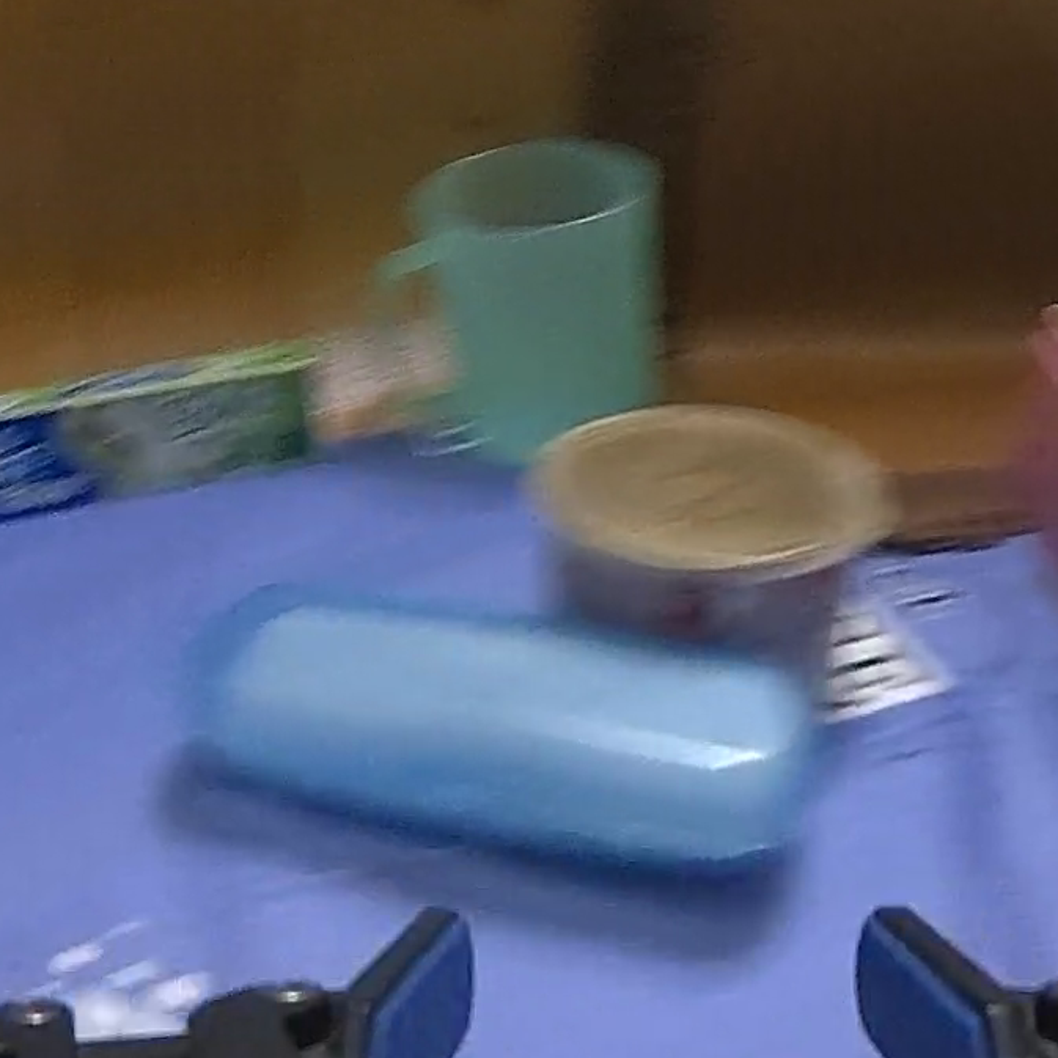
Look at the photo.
The blue case near [536, 734] — how wide is it in reality?
1) 0.9in 2) 1.4in 3) 2.0in

3)

ok so the blue case near [536, 734] and the green mug, which one is further away from the camera in this shot
1) the blue case 2) the green mug

2)

How long would a straight line from the blue case near [536, 734] to the green mug near [536, 246] be?
1) 3.6in 2) 7.6in

2)

